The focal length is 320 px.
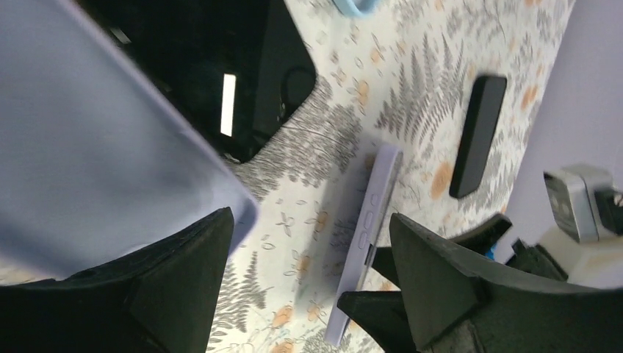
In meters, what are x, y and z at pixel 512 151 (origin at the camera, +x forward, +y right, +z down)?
(0.552, 0.351, -0.051)

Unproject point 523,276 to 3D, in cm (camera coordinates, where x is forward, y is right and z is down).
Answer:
(7.5, 5.0, 2.3)

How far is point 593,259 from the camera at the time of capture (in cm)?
17.8

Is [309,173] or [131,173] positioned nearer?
[131,173]

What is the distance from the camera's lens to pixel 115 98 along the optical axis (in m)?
0.12

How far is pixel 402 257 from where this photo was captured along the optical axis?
0.13 metres

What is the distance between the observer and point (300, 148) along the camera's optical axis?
19.6 cm

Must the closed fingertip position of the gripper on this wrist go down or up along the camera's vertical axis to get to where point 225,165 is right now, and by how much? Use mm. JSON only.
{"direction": "up", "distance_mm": 26}

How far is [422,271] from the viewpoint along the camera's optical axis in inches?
4.08

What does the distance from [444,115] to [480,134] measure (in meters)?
0.09

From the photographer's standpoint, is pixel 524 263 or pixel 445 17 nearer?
pixel 524 263

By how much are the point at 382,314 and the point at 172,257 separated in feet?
0.50

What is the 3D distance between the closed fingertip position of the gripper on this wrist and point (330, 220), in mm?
93

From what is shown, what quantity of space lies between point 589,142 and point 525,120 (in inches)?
5.28

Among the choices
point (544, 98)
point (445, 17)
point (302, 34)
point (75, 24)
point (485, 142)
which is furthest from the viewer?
point (544, 98)

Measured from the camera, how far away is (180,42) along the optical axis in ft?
0.41

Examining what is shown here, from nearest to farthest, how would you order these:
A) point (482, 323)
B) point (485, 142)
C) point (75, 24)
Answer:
point (482, 323) < point (75, 24) < point (485, 142)

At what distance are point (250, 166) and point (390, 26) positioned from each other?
142mm

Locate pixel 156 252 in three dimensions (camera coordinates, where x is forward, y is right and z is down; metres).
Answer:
(0.094, -0.047, 0.022)

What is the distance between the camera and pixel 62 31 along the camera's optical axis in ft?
0.33

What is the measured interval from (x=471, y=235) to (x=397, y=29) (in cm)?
16.8

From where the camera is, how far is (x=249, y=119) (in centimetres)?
15.7

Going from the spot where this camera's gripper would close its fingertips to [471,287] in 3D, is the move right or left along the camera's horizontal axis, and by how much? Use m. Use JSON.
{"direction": "right", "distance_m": 0.038}

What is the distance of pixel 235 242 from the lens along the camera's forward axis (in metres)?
0.17

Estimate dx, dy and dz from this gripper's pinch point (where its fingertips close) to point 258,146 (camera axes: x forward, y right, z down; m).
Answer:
(0.017, -0.027, -0.036)

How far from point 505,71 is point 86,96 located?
1.508ft

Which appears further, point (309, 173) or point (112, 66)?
point (309, 173)
